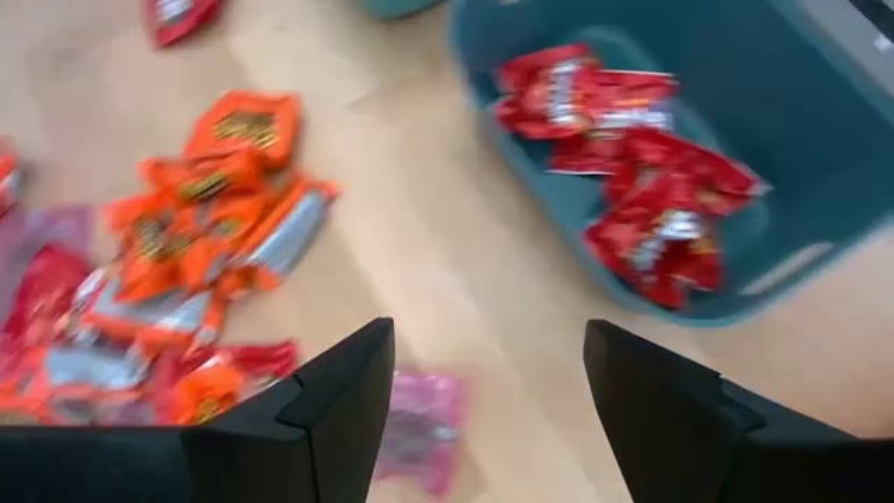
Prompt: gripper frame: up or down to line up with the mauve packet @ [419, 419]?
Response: down

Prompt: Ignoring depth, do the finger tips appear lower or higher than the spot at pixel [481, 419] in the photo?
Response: higher

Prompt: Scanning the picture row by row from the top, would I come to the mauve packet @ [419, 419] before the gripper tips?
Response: no

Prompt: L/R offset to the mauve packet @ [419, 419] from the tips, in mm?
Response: left by 27 millimeters

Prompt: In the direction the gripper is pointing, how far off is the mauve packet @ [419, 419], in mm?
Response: 108 millimeters

